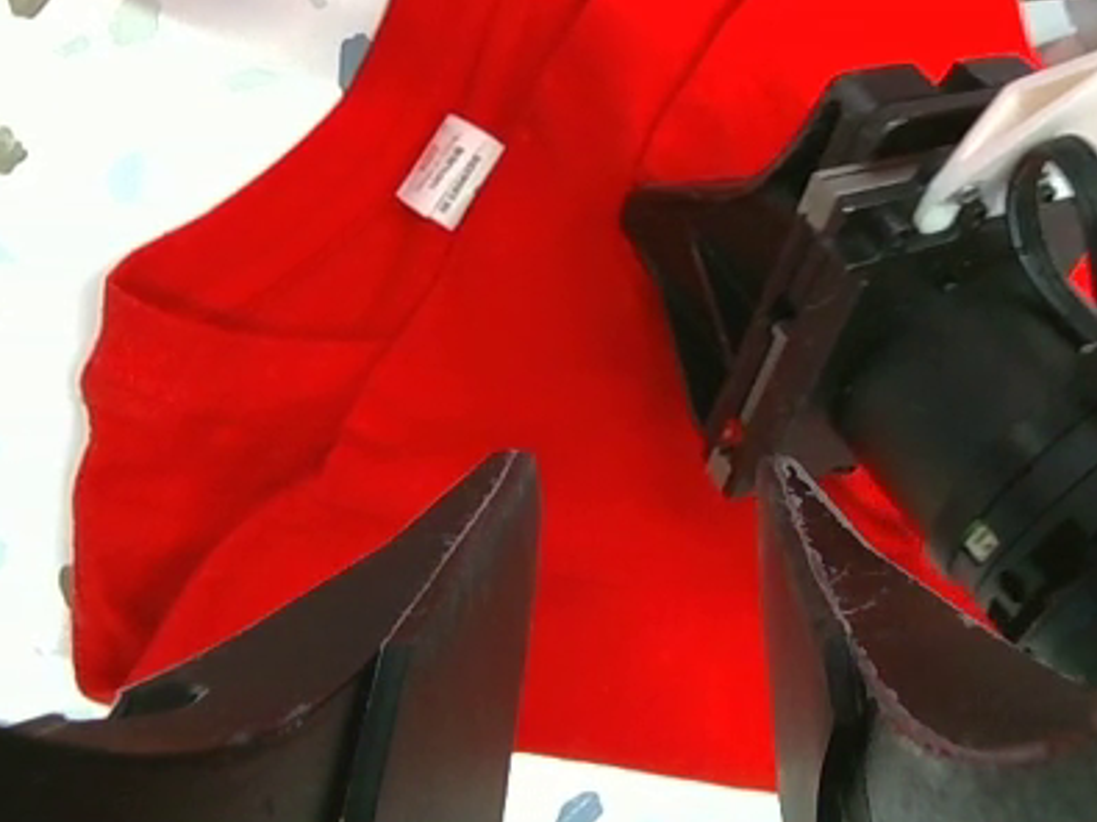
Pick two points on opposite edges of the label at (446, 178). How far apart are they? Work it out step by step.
Actual span ≈ 2.5 cm
Endpoints: (424, 214), (477, 129)
Span in pixels = √((477 − 424)² + (214 − 129)²) = 100 px
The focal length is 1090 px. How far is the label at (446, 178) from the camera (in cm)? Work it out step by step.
Depth = focal length × actual span / span in pixels = 1090 × 2.5 / 100 = 27.2 cm
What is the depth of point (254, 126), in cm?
26.4
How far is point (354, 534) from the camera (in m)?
0.267
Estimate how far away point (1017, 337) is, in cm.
20.6
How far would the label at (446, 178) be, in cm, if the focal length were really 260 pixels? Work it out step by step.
Depth = focal length × actual span / span in pixels = 260 × 2.5 / 100 = 6.5 cm
